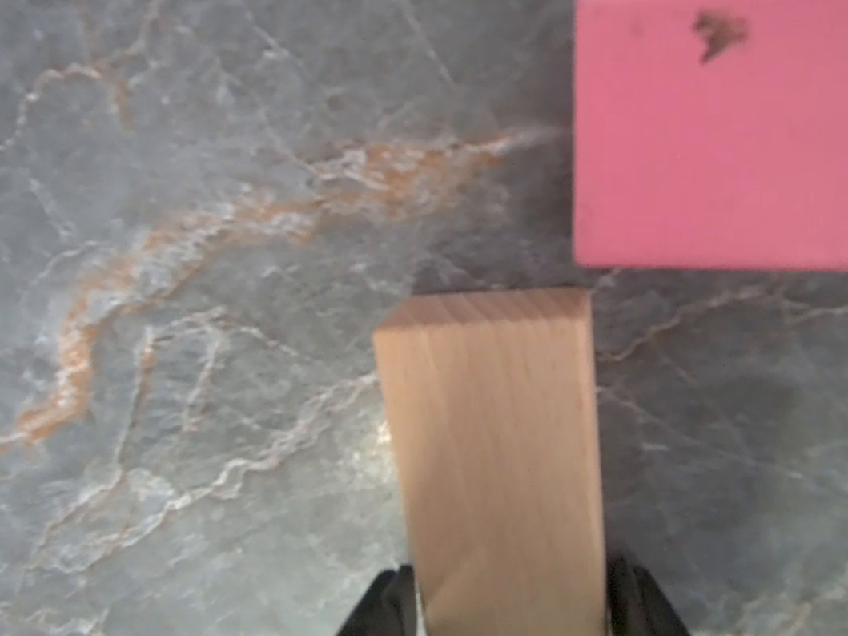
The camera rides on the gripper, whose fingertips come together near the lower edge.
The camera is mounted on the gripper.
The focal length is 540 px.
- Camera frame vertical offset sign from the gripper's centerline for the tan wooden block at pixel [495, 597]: up
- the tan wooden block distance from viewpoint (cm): 8
